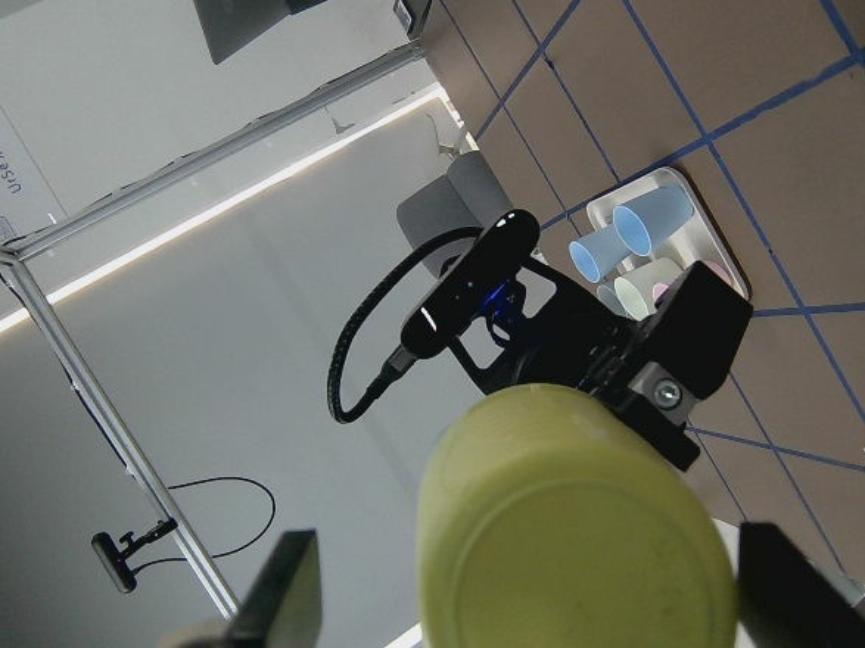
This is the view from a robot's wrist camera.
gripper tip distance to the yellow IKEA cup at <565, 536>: 20 mm.
